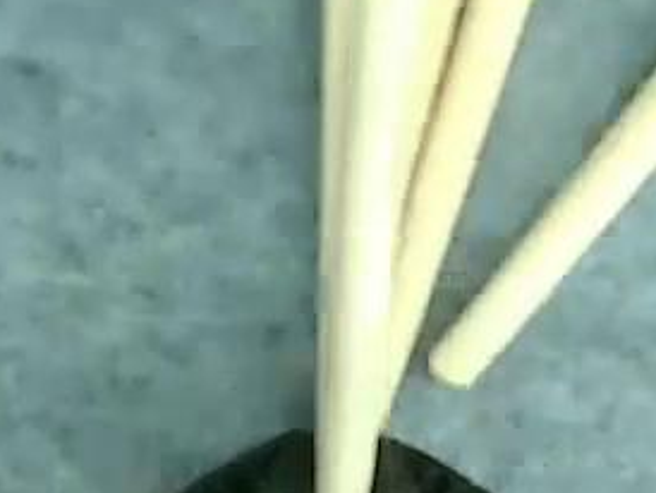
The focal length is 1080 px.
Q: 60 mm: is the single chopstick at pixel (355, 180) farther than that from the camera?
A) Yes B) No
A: A
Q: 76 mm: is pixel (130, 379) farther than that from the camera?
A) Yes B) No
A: A
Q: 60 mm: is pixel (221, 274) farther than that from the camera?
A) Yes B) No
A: A
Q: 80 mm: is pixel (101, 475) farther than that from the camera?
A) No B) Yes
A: B
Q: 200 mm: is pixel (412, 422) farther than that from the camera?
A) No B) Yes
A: A
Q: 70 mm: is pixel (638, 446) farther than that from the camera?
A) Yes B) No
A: A
